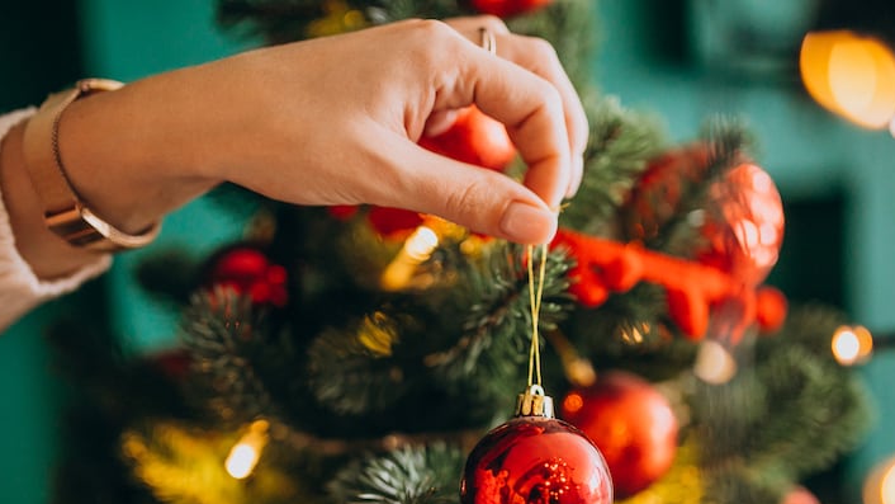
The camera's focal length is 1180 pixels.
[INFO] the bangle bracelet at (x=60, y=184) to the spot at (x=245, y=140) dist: 9.3 cm
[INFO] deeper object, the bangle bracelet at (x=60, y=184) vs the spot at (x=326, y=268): the spot at (x=326, y=268)
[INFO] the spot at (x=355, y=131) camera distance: 45.2 cm
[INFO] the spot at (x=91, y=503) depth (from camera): 67.5 cm
